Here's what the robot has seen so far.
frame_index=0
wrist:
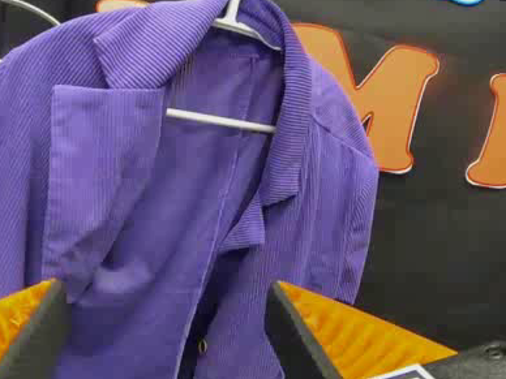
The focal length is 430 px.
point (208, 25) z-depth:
32 cm
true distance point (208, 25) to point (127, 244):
27 cm
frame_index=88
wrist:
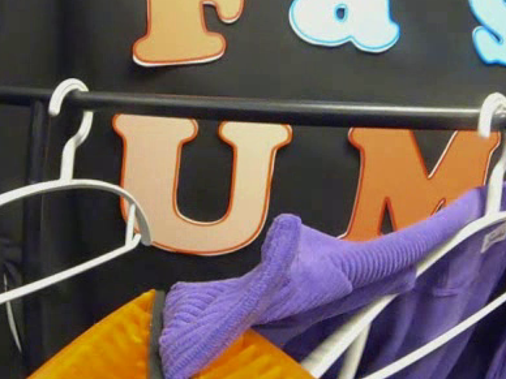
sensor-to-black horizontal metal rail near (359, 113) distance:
26 cm
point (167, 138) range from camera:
72 cm
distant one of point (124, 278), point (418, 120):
Point (124, 278)
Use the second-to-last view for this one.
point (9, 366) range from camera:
9 cm
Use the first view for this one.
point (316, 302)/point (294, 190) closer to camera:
Point (316, 302)
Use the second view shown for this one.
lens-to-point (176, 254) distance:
77 cm
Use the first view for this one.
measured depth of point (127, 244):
44 cm
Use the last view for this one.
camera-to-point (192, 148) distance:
73 cm
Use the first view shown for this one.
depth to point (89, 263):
37 cm
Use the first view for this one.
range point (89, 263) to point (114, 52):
22 cm
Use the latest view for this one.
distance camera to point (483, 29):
76 cm
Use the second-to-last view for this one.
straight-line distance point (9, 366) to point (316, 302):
10 cm
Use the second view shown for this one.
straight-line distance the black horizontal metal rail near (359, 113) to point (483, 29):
74 cm
